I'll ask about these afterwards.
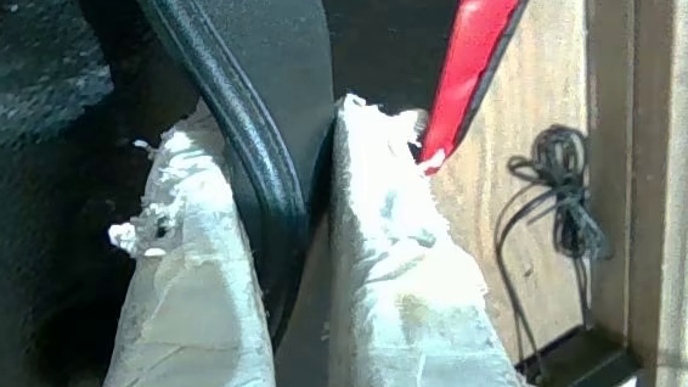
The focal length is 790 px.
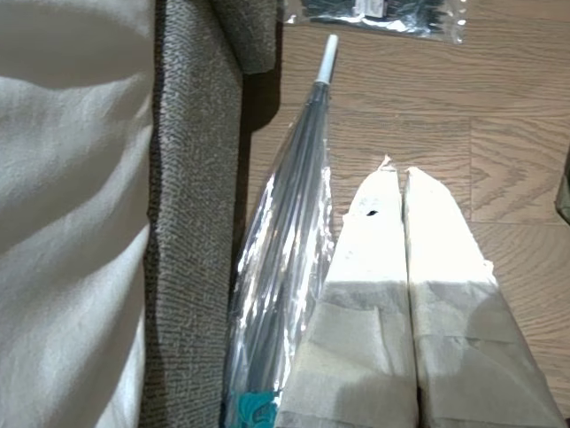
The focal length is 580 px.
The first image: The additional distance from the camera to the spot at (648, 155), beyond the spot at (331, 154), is 37.8 cm.
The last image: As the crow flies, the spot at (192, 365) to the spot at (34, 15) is 28.5 cm.
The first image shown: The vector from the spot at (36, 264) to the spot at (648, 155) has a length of 40.1 cm.
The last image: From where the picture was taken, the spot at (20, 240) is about 23.0 cm away.
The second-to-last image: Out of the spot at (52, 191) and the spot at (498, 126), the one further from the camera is the spot at (498, 126).
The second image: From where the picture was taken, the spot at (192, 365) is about 44.2 cm away.
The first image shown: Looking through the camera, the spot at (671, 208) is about 51.0 cm away.
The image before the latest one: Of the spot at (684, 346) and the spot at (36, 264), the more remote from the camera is the spot at (684, 346).
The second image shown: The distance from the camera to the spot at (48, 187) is 24.5 cm.
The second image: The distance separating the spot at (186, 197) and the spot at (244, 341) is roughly 23.3 cm.
